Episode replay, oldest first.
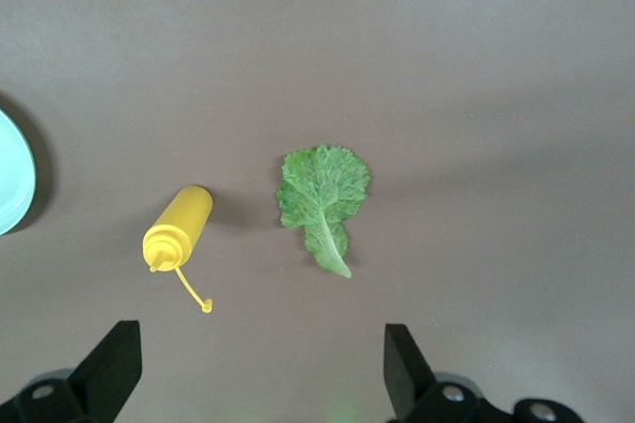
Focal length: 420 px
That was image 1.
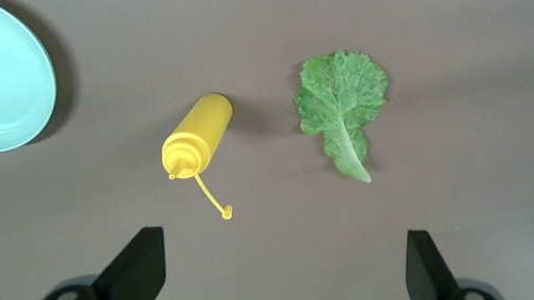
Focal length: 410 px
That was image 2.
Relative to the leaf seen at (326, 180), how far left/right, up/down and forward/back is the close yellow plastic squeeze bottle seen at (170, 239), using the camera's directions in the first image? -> left 153 millimeters / down 54 millimeters / back 133 millimeters
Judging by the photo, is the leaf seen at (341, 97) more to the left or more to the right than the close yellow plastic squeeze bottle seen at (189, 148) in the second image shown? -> right
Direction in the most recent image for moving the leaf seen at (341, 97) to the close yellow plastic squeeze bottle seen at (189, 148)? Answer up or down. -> down
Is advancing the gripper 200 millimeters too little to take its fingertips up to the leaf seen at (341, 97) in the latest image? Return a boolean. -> true
